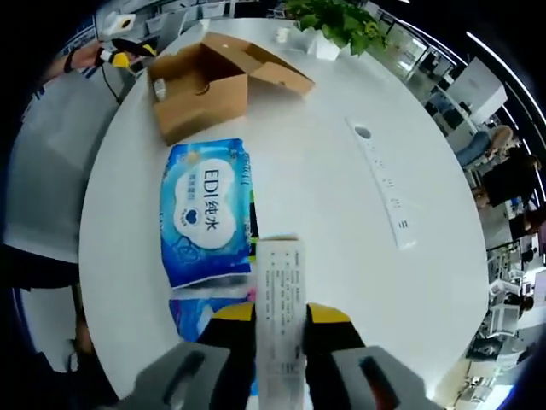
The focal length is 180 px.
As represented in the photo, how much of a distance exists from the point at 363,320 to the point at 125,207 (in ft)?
1.302

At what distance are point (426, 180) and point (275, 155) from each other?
380 mm

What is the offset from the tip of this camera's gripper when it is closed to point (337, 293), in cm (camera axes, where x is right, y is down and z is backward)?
(6.6, 4.5, -9.2)

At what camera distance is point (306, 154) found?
28.1cm

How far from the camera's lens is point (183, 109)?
0.202 meters

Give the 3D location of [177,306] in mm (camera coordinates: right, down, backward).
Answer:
(-102, 86, -142)

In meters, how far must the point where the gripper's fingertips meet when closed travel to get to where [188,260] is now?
0.119

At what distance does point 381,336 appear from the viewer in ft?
0.677

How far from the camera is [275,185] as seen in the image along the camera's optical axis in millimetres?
253

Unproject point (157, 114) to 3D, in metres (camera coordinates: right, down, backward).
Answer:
(-0.174, -0.148, -0.178)

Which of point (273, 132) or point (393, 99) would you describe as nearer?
point (273, 132)

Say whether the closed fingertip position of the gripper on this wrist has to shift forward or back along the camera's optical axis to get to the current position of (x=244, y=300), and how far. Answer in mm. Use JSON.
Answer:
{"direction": "forward", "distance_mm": 29}

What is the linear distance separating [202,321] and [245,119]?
315 mm

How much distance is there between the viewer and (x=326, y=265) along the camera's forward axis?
23.0 centimetres

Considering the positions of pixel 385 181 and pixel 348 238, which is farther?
pixel 385 181

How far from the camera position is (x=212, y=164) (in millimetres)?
205

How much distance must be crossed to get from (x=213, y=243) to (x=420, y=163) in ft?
1.644

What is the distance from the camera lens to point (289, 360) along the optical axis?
75 millimetres

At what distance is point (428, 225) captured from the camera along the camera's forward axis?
0.291m

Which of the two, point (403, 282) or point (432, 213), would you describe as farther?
point (432, 213)

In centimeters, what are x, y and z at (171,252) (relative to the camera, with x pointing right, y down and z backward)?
(-12.0, 3.7, -17.1)

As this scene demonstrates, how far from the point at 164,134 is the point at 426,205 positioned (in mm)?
534

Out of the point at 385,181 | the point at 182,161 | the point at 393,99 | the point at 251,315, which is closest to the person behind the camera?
the point at 251,315

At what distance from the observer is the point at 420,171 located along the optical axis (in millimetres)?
339

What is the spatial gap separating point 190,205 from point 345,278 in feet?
0.718

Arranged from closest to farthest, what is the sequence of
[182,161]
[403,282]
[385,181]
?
[182,161] → [403,282] → [385,181]

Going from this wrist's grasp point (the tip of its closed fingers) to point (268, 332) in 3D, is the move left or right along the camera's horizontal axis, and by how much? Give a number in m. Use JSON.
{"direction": "left", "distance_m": 0.017}
